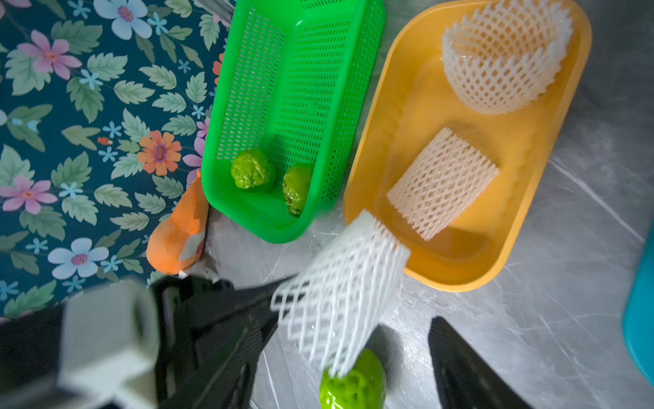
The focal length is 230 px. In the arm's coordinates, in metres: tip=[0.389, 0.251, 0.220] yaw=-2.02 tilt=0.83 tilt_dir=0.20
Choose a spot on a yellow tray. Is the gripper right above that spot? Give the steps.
Yellow tray: pixel (455, 261)
Where the gripper would land: (424, 281)
Error right in the picture: about 0.019 m
Error up in the picture: about 0.014 m
Picture right, in the arm's axes = (cos(yaw), sin(yaw)) = (cos(-2.02), sin(-2.02)) = (-0.434, -0.901)
Picture up, in the arm's axes = (-sin(yaw), cos(yaw)) = (0.901, -0.434)
Move = error right * picture right + error up * picture up = 0.019 * (-0.434, -0.901) + 0.014 * (0.901, -0.434) = (0.004, -0.023) m
Target = tip + move = (0.389, 0.251) + (0.004, -0.023) = (0.393, 0.228) m
Distance to move = sqrt(0.004^2 + (-0.023)^2) = 0.023 m
Lined up (within 0.02 m)? 0.023 >= 0.02, so no
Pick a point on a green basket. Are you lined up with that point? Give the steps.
Green basket: pixel (300, 53)
Where the gripper would land: (424, 281)
Error right in the picture: about -0.210 m
Error up in the picture: about 0.350 m
Picture right, in the arm's axes = (cos(yaw), sin(yaw)) = (cos(-2.02), sin(-2.02)) = (-0.434, -0.901)
Picture up, in the arm's axes = (-sin(yaw), cos(yaw)) = (0.901, -0.434)
Move = error right * picture right + error up * picture up = -0.210 * (-0.434, -0.901) + 0.350 * (0.901, -0.434) = (0.406, 0.037) m
Target = tip + move = (0.389, 0.251) + (0.406, 0.037) = (0.795, 0.288) m
Distance to move = sqrt(0.406^2 + 0.037^2) = 0.408 m
Lined up (within 0.02 m)? 0.408 >= 0.02, so no
